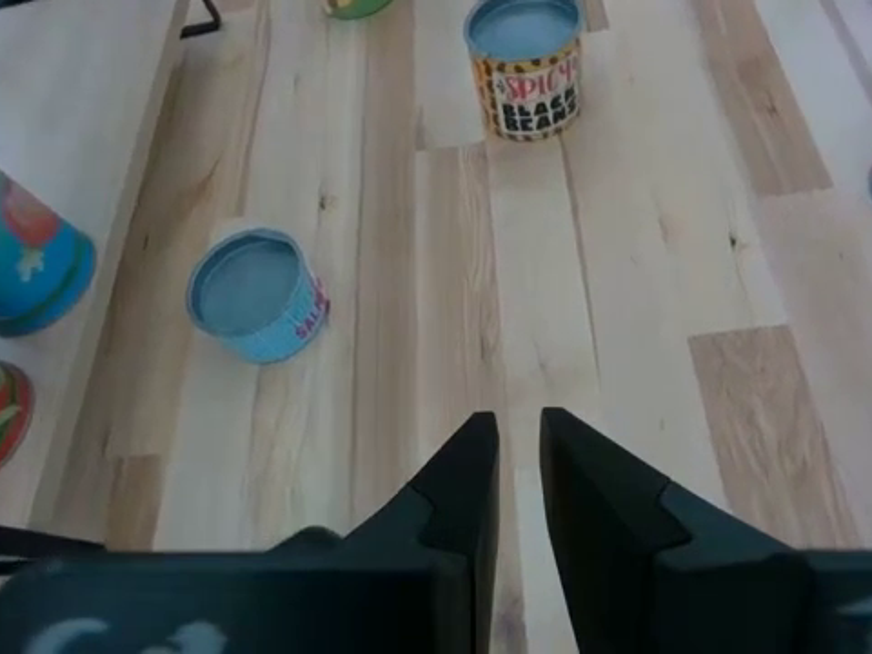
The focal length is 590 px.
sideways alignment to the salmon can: 11.9 cm to the left
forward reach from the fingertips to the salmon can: 19.8 cm
